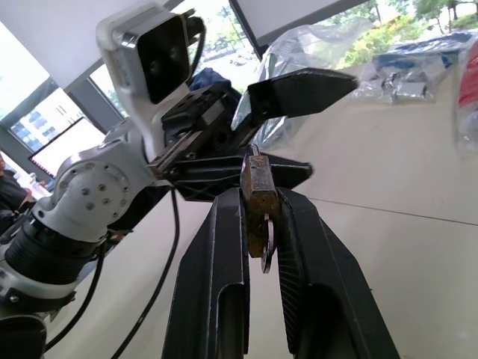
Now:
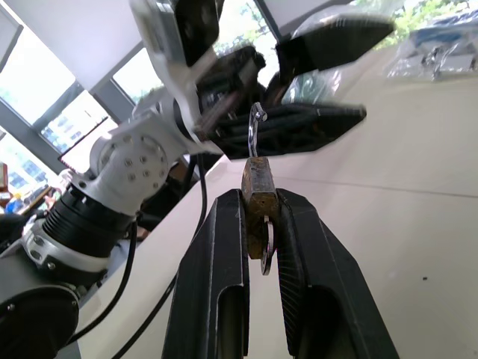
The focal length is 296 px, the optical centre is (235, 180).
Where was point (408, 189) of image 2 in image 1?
[362, 207]
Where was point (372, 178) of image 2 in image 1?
[331, 194]
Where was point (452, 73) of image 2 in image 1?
[408, 98]
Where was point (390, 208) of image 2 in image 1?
[345, 224]
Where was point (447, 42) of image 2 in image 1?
[404, 69]
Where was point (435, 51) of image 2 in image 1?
[393, 76]
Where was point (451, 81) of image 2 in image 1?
[406, 106]
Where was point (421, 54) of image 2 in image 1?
[381, 78]
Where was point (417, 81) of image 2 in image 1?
[377, 103]
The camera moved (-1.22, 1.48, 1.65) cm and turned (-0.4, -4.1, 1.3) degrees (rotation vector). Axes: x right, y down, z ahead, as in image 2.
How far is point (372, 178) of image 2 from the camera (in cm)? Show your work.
Match in image 1: (331, 194)
Lens distortion: small
Corrected for the turn = (331, 194) rotated by (0.4, 4.1, -1.3) degrees = (355, 190)
Shift in x = 355 - 372 = -17 px
Pixels from centre = 355 - 235 = 120 px
Depth = (focal length · move right - pixels from centre · move ahead) / shift = (296 · (-1.22) - 120 · 1.65) / (-17) = (-361.12 - 198) / (-17) = -559.12 / (-17) = 32.9 cm
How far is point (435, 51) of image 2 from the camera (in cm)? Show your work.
Match in image 1: (393, 76)
Lens distortion: small
Corrected for the turn = (393, 76) rotated by (0.4, 4.1, -1.3) degrees = (419, 65)
Shift in x = 419 - 435 = -16 px
Pixels from centre = 419 - 235 = 184 px
Depth = (focal length · move right - pixels from centre · move ahead) / shift = (296 · (-1.22) - 184 · 1.65) / (-16) = (-361.12 - 303.6) / (-16) = -664.72 / (-16) = 41.5 cm
